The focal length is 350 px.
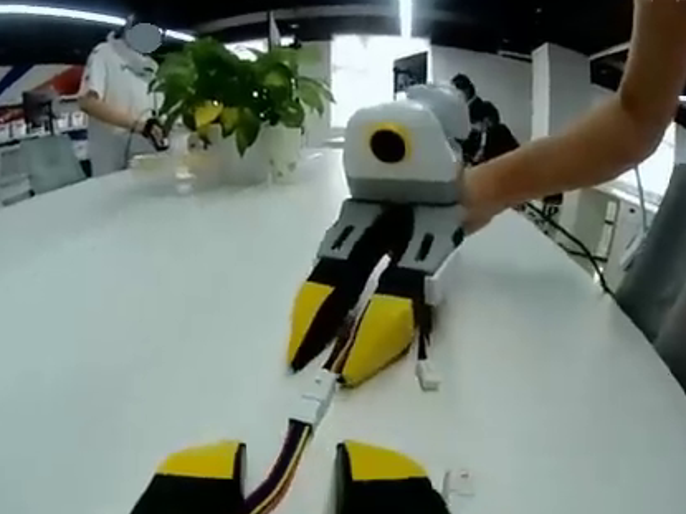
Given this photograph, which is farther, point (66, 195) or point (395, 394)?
point (66, 195)

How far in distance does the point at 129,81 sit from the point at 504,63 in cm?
563.6

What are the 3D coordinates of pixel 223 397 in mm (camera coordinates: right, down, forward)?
(-54, 65, 146)

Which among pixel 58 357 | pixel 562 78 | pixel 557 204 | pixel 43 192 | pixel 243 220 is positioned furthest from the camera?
pixel 562 78

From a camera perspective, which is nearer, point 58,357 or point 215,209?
point 58,357

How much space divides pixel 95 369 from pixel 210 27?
6.611 m

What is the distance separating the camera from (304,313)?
0.180m

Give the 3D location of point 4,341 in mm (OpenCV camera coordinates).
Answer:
(-229, 53, 148)

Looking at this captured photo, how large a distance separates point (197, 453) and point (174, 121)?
71.1 centimetres

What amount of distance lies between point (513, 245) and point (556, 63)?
5.245 metres

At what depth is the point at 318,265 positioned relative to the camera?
8.05 inches

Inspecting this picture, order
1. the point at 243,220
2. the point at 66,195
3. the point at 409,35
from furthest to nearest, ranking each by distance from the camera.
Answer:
the point at 409,35, the point at 66,195, the point at 243,220

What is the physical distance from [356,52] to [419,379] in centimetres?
607.6

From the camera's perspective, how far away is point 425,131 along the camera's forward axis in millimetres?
196

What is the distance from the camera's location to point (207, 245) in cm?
33.4

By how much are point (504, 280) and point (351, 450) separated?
25.1 centimetres

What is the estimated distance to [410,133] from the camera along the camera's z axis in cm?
19.7

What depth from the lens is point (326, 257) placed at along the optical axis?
0.209m

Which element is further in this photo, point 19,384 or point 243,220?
point 243,220

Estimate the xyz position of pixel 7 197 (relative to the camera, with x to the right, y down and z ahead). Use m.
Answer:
(-2.432, -0.516, 1.654)

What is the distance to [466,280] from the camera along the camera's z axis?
0.292 m

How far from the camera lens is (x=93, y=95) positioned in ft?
3.243

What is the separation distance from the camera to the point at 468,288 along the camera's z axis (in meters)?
0.277
